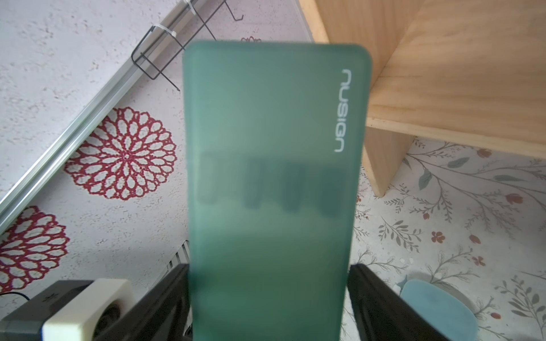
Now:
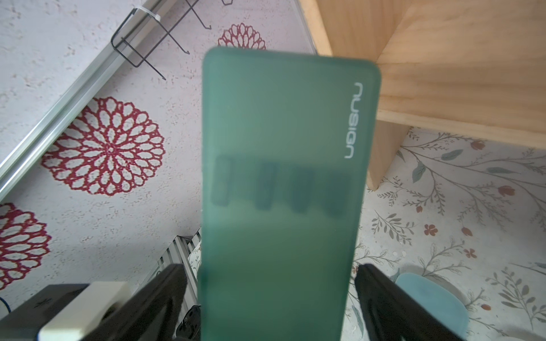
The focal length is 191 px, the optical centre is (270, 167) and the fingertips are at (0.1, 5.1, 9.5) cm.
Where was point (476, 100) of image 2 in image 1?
[475, 112]
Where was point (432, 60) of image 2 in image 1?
[433, 73]
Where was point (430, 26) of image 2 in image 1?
[432, 41]
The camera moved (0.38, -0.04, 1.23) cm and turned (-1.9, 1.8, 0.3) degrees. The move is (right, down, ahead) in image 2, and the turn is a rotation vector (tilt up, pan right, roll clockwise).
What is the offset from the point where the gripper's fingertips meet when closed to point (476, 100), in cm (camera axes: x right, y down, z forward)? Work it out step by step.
Same point in image 1: (475, 112)
Lens distortion: small
With the camera's turn undone = (475, 112) rotated by (1.9, -1.8, -0.3) degrees = (464, 106)
Shift in x = 464 − 476 = -12 px
Pixels from centre = 464 − 270 = 194 px
Depth = (focal length × move right − pixels from centre × move ahead) / shift = (191 × 0.38 − 194 × 1.23) / (-12) = (72.58 − 238.62) / (-12) = -166.04 / (-12) = 13.8 cm
Right of the camera ≈ 15.0 cm
Down from the camera ≈ -4.5 cm
From the fingertips = (right, down, depth) − fingertips = (15.0, -4.5, 13.8) − (0.1, 5.1, 9.5) = (14.9, -9.6, 4.3) cm
Is that point where the fingertips would close? no
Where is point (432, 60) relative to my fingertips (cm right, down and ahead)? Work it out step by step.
Same point in image 1: (433, 73)
Lens distortion: small
With the camera's turn undone = (433, 73) rotated by (1.9, -1.8, -0.3) degrees = (425, 67)
Shift in x = 425 − 432 = -7 px, too small to triangulate
Depth by eye ≈ 17.3 cm
Right of the camera ≈ 14.7 cm
Down from the camera ≈ -9.1 cm
From the fingertips = (right, down, depth) − fingertips = (14.7, -9.1, 17.3) − (0.1, 5.1, 9.5) = (14.6, -14.2, 7.8) cm
Is that point where the fingertips would close? no
